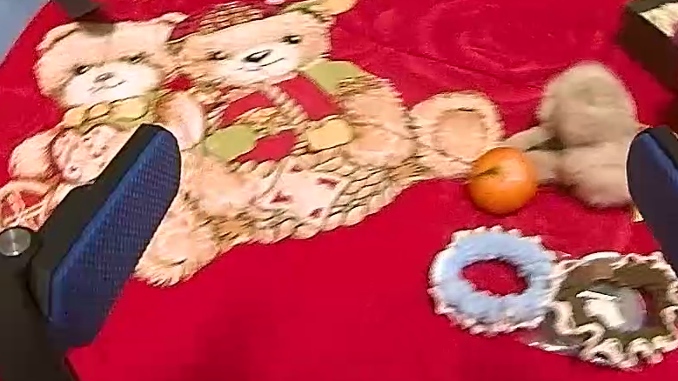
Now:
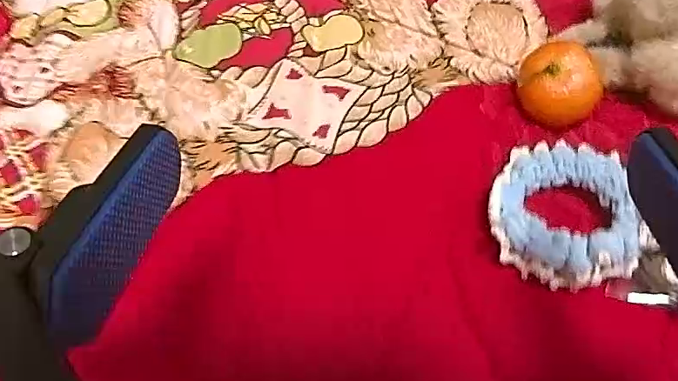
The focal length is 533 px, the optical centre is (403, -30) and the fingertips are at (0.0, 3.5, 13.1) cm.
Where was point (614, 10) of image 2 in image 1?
[552, 122]
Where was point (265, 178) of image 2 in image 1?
[271, 248]
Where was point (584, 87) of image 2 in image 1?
[519, 184]
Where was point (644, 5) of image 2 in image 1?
[572, 121]
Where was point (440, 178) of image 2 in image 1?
[401, 250]
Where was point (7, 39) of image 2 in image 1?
[60, 127]
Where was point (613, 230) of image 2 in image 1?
[524, 295]
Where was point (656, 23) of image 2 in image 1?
[581, 135]
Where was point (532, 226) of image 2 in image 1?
[463, 288]
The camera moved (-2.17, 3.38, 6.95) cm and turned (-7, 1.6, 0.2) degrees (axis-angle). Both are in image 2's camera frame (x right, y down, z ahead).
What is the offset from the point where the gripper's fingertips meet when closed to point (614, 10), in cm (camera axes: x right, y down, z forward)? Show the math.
Same point in image 1: (552, 122)
Lens distortion: small
Corrected for the turn = (552, 122) rotated by (7, -1.6, -0.2) degrees = (533, 52)
Shift in x = 533 - 614 = -81 px
Pixels from centre = 533 - 403 = 130 px
Depth = (focal length * move right - pixels from centre * move ahead) / shift = (533 * (-2.17) - 130 * 6.95) / (-81) = (-1156.61 - 903.5) / (-81) = -2060.11 / (-81) = 25.4 cm
Right of the camera ≈ 10.7 cm
Down from the camera ≈ 2.0 cm
Offset = (right, down, depth) - fingertips = (10.7, 2.0, 25.4) - (0.0, 3.5, 13.1) = (10.7, -1.5, 12.3) cm
Would the fingertips close on that exact spot? no
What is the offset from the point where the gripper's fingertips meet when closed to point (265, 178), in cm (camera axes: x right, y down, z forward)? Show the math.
Same point in image 1: (271, 248)
Lens distortion: too large to triangulate
Depth by eye ≈ 19.3 cm
Right of the camera ≈ -5.4 cm
Down from the camera ≈ 8.2 cm
Offset = (right, down, depth) - fingertips = (-5.4, 8.2, 19.3) - (0.0, 3.5, 13.1) = (-5.4, 4.7, 6.2) cm
Would the fingertips close on that exact spot? no
